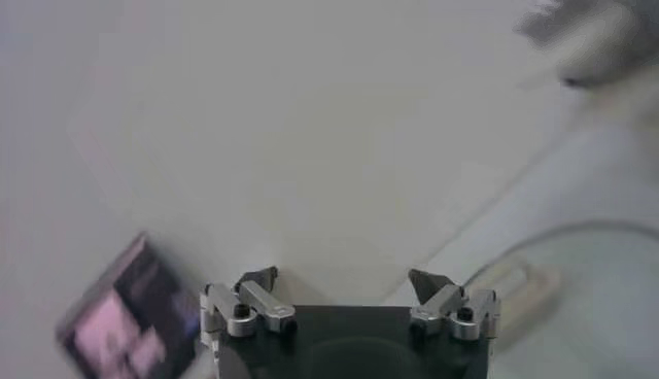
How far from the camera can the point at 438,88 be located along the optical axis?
632mm

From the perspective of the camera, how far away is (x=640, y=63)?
0.763ft

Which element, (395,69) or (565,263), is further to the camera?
(395,69)

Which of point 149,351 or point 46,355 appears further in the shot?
point 46,355

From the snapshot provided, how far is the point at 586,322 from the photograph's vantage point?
0.30 m

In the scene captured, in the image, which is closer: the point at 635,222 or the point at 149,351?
the point at 635,222

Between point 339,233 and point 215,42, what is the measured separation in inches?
18.15

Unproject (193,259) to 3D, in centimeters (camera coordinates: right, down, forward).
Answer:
(-30.6, 14.3, 75.9)

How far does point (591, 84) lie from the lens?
0.887ft

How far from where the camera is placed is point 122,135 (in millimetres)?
752

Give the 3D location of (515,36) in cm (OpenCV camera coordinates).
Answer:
(33.3, -28.4, 60.4)

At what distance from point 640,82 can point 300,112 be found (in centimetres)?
53.1

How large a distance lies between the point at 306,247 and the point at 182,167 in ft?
1.05

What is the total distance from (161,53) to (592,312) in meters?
0.82

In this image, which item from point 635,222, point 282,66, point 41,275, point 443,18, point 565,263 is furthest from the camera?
point 41,275

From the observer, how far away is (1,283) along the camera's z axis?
85.4cm

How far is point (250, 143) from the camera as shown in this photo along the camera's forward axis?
70.4 centimetres

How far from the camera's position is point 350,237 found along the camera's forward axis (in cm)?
69.2

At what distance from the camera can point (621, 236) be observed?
332mm

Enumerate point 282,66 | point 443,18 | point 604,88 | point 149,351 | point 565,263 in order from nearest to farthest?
point 604,88 < point 565,263 < point 443,18 < point 282,66 < point 149,351

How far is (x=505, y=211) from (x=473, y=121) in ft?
0.59

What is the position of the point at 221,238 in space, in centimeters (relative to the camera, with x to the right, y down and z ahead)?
(-23.5, 9.4, 74.1)

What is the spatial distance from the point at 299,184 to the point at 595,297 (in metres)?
0.51
